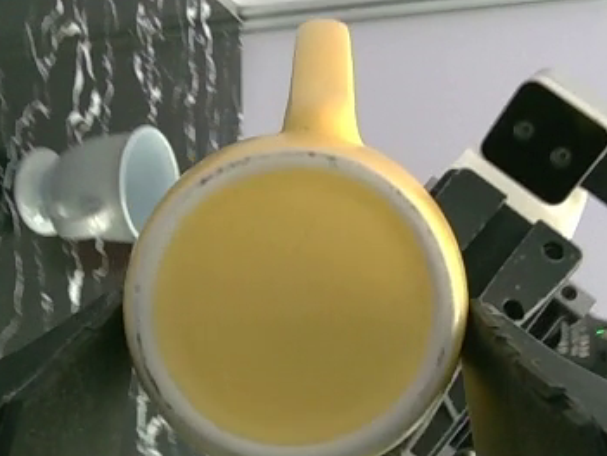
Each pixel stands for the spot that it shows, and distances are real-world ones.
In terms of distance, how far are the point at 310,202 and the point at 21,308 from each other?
441 mm

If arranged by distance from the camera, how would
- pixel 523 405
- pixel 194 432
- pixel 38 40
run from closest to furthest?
pixel 523 405
pixel 194 432
pixel 38 40

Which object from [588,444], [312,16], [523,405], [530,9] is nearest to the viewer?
[588,444]

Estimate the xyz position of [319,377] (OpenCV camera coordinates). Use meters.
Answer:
(0.003, 0.025, 0.114)

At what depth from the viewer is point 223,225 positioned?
0.111 meters

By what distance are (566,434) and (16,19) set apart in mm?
512

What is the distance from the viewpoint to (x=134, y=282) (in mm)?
114

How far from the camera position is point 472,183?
25.6cm

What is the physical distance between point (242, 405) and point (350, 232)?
0.034 meters

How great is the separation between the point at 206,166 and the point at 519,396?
0.060m

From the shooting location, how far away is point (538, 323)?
260 millimetres

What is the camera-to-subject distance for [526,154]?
27.6 centimetres

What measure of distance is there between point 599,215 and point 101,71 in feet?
2.047

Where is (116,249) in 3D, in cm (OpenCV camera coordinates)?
(-17.1, 2.0, 62.0)

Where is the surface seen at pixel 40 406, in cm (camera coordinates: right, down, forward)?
(-3.3, 2.3, 8.6)

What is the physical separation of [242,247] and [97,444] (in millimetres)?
39

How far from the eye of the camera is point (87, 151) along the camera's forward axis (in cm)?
47.4

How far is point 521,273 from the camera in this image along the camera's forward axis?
23.9 cm

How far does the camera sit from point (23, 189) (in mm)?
491

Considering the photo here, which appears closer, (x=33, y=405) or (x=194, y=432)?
(x=33, y=405)

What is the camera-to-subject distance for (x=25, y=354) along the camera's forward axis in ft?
0.335

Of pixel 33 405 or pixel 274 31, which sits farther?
pixel 274 31
